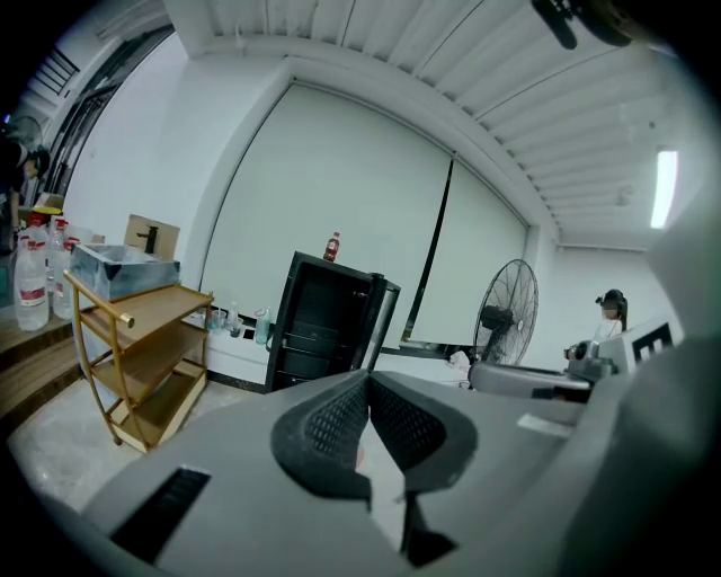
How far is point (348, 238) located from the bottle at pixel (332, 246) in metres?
Around 0.47 metres
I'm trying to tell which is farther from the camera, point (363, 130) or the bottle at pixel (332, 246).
Point (363, 130)
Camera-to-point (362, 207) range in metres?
Around 1.27 metres
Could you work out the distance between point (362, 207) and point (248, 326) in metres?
Around 1.30 metres
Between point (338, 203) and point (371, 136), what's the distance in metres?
Around 0.72 metres
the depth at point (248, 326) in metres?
Around 1.18 metres
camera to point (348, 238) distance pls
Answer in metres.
Around 1.27 metres
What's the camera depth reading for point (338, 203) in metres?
Around 1.22 metres
